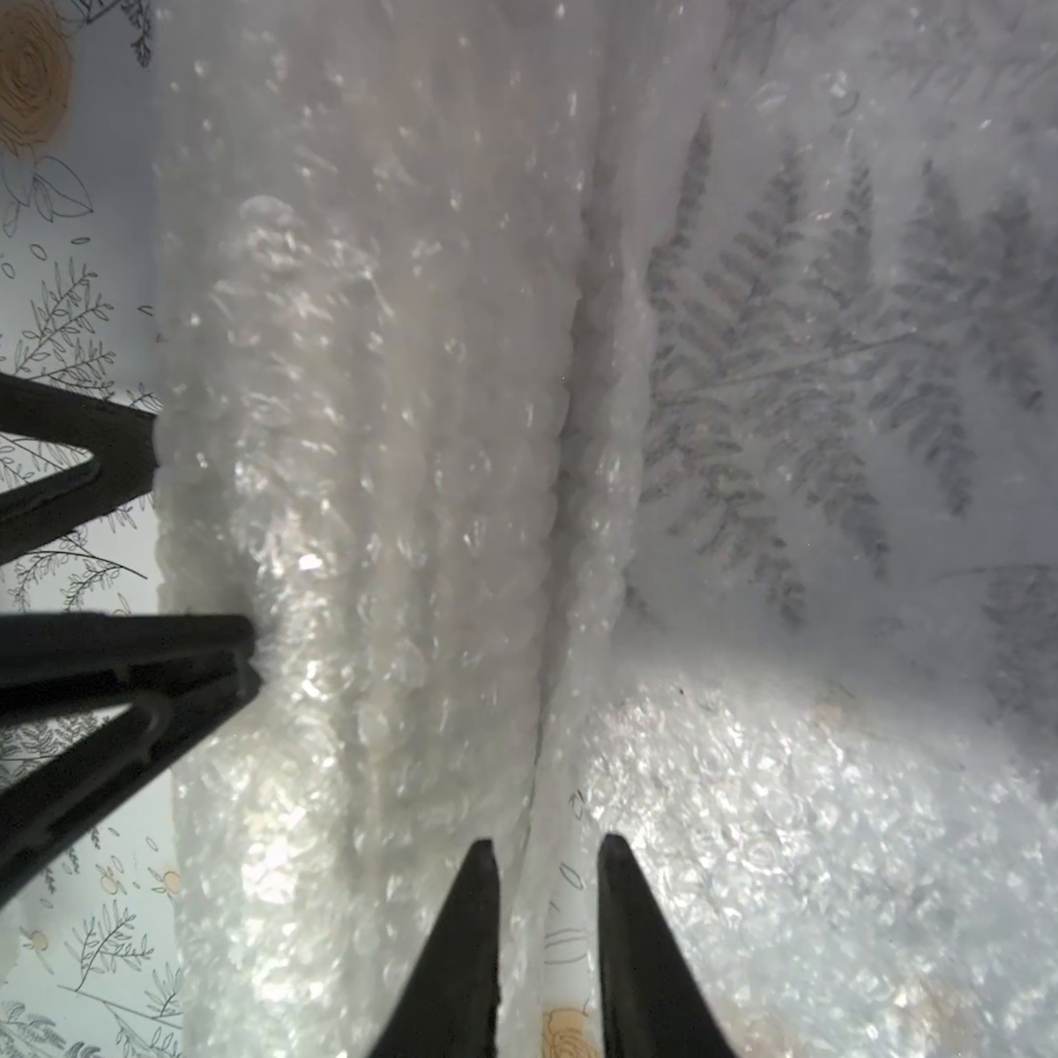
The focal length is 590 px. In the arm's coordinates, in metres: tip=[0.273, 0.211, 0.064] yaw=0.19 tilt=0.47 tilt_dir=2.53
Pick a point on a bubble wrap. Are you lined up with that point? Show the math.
Bubble wrap: pixel (376, 160)
Where the gripper would land: (616, 727)
Error right in the image ~ -0.023 m
Error up in the image ~ 0.100 m
Image right, in the arm's axes = (cos(yaw), sin(yaw)) = (cos(0.19), sin(0.19)) = (0.982, 0.189)
Image up, in the arm's axes = (-sin(yaw), cos(yaw)) = (-0.189, 0.982)
Move = error right * image right + error up * image up = -0.023 * (0.982, 0.189) + 0.100 * (-0.189, 0.982) = (-0.041, 0.094) m
Goal = tip + move = (0.273, 0.211) + (-0.041, 0.094) = (0.232, 0.305) m
Distance to move = sqrt((-0.041)**2 + 0.094**2) = 0.103 m
Lined up (within 0.02 m)? 0.103 >= 0.02, so no
